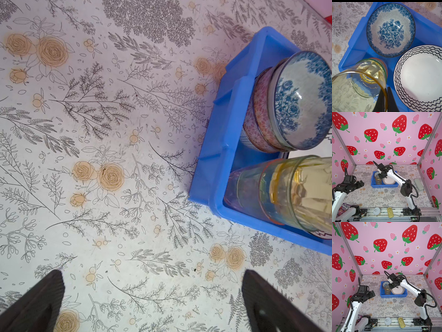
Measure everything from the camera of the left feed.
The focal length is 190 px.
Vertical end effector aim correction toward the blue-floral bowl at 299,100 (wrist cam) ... Up.
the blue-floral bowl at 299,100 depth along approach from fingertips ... 24.0 cm.
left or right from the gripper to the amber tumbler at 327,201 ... Right.
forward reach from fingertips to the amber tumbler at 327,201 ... 8.1 cm.
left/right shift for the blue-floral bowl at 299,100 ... Right by 22.8 cm.
